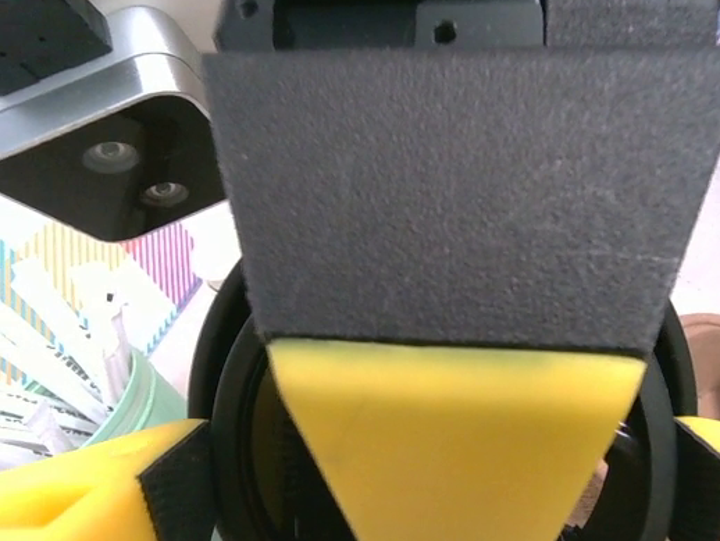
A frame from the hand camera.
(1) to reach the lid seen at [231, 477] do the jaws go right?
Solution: nope
